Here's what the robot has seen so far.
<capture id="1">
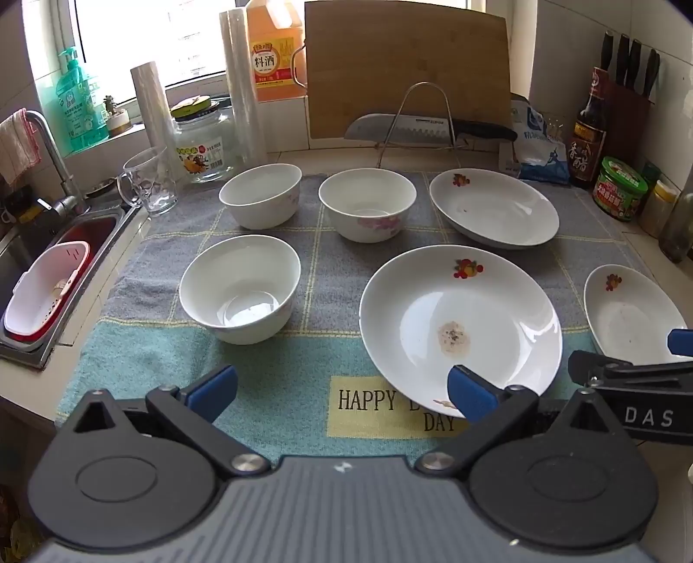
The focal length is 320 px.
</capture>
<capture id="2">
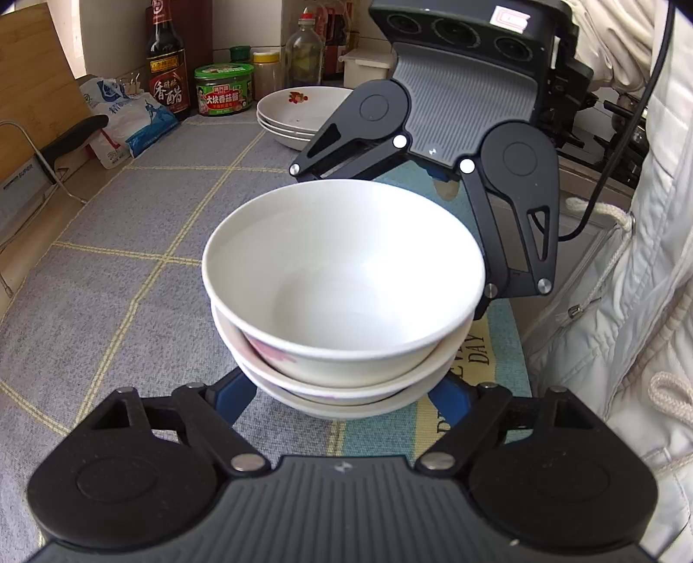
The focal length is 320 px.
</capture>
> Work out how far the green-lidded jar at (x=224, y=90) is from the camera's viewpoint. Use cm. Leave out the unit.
42.0
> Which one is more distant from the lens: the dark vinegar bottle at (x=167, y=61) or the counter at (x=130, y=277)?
dark vinegar bottle
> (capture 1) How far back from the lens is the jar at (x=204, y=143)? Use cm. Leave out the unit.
45.9
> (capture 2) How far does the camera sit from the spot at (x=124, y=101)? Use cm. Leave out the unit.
33.0
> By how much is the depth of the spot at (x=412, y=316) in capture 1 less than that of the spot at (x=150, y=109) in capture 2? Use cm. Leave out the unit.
6.8
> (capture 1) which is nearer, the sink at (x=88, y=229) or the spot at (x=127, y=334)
spot at (x=127, y=334)
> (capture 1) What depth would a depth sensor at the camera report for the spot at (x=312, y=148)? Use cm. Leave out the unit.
58.3
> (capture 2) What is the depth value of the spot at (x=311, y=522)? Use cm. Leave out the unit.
4.2
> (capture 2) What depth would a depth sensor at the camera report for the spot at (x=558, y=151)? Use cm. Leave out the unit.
52.8
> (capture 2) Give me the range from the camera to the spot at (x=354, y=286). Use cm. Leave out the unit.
16.4
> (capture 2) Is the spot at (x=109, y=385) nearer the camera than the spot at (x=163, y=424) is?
no
